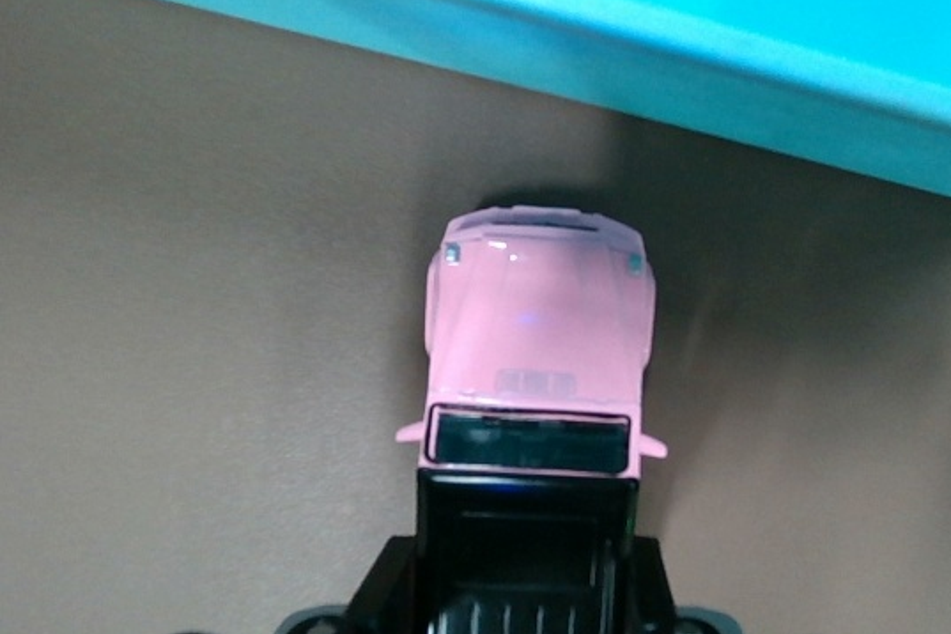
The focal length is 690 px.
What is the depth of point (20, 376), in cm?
17.5
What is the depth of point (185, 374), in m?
0.177
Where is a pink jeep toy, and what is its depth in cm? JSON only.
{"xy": [541, 291], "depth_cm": 14.5}
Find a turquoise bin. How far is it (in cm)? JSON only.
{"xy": [934, 43], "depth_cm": 17.3}
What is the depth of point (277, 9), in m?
0.137
